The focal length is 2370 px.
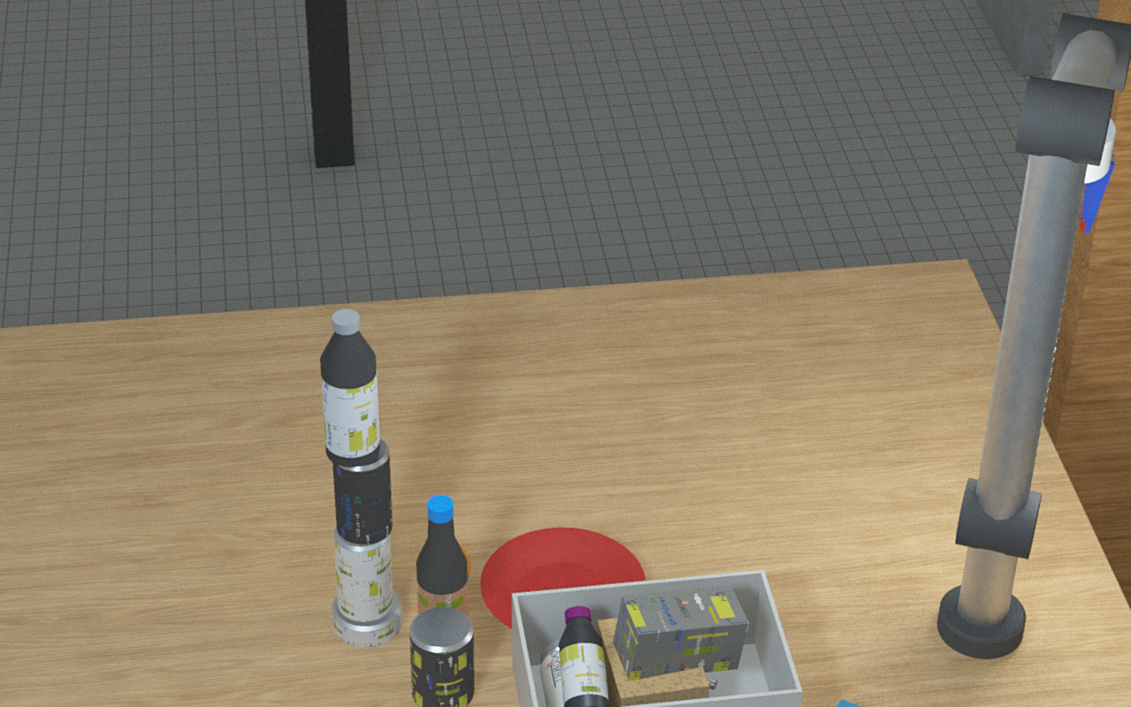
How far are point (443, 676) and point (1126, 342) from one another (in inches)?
56.00

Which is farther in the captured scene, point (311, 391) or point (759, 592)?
point (311, 391)

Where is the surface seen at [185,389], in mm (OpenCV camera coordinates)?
(-519, 49, 3246)

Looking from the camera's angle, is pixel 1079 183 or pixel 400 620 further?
pixel 400 620

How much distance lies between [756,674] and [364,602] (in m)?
0.475

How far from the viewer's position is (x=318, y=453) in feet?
10.311

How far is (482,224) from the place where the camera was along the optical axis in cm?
492.7

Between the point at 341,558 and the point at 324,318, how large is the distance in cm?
66.2

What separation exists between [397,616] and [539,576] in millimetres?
201

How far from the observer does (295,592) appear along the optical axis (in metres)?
2.933

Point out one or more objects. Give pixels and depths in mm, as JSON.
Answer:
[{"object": "can", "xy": [363, 579], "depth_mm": 2796}]

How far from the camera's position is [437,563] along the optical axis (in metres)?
2.747

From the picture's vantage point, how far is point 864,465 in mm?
3139

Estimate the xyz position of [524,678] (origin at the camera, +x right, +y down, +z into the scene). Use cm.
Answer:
(-4.7, 37.0, 270.2)

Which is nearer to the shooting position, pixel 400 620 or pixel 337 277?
pixel 400 620

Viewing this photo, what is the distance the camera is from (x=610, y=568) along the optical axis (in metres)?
2.961

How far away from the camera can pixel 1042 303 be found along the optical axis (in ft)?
8.363

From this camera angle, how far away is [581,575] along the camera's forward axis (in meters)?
2.958
